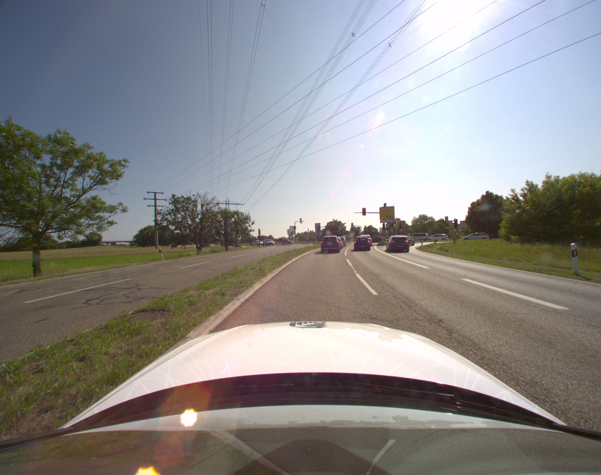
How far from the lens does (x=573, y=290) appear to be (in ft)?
19.3

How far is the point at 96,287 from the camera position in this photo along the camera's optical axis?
705 cm

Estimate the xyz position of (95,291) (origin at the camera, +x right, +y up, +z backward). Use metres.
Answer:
(-6.05, -1.59, -6.50)

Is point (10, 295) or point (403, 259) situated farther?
point (403, 259)

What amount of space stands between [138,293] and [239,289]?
2877mm

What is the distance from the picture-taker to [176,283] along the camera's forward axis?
7.46 metres

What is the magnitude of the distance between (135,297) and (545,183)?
1310 inches

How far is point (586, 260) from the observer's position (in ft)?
36.8

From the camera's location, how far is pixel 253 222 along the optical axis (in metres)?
31.9

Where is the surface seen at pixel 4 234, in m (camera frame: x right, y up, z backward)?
(-13.23, 0.07, -9.92)

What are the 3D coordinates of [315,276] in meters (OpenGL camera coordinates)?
(0.42, -1.49, -8.55)

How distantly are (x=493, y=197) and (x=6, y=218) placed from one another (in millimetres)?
65756

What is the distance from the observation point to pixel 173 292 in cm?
551

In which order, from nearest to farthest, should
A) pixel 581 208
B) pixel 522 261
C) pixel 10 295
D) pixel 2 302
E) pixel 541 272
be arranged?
pixel 2 302
pixel 10 295
pixel 541 272
pixel 522 261
pixel 581 208

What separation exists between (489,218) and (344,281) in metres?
55.0

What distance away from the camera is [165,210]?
78.1 ft

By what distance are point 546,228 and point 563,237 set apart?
1.67 meters

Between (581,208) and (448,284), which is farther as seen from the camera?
(581,208)

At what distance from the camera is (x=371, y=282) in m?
7.24

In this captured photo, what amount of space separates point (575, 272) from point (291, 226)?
46.8m

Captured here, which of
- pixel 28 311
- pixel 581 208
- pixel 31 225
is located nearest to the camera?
pixel 28 311

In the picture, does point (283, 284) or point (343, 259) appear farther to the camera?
point (343, 259)

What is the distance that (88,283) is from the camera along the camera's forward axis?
25.4 ft
